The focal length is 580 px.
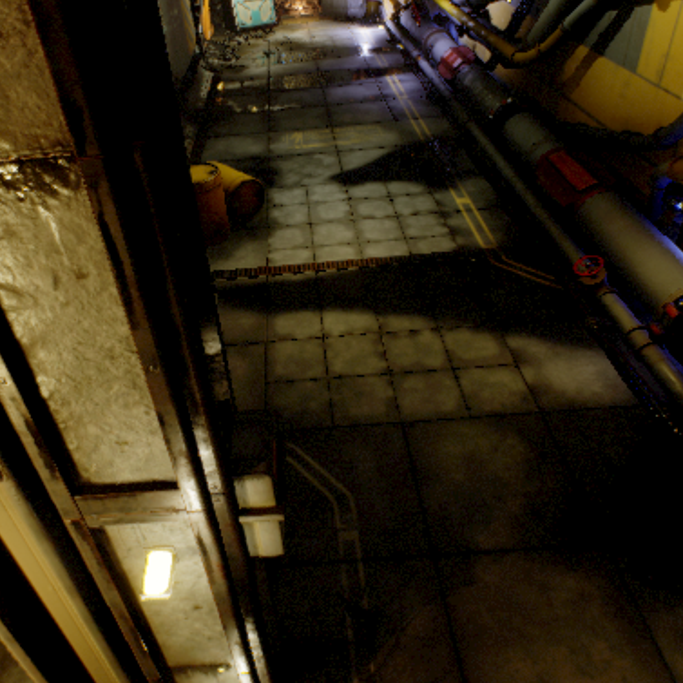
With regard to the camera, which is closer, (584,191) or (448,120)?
(584,191)

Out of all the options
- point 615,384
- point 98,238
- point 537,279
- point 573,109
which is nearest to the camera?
point 98,238

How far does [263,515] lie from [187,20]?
1654cm

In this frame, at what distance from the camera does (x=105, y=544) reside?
8.36 ft

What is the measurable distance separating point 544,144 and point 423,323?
184 inches

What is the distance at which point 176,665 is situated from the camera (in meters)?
3.37

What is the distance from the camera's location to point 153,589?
2.48m

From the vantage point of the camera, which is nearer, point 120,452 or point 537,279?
point 120,452

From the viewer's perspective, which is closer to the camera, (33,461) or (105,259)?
(105,259)

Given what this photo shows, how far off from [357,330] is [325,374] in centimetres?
90

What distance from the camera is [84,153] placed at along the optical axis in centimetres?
133

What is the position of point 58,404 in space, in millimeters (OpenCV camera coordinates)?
(-991, 216, 1972)

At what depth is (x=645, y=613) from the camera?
513 centimetres

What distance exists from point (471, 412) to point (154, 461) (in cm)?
495

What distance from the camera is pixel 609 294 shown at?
7.69 meters

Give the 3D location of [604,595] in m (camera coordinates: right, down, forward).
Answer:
(2.10, 2.02, 5.23)

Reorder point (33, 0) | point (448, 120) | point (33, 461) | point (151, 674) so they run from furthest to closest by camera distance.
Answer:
point (448, 120)
point (151, 674)
point (33, 461)
point (33, 0)

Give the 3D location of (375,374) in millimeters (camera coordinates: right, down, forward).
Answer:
(377, 354, 7144)

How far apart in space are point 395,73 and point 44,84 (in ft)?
54.6

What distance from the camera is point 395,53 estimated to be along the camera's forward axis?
58.1ft

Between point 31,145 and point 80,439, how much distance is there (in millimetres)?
1138

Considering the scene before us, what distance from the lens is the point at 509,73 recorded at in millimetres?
14003

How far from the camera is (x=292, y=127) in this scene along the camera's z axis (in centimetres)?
1332
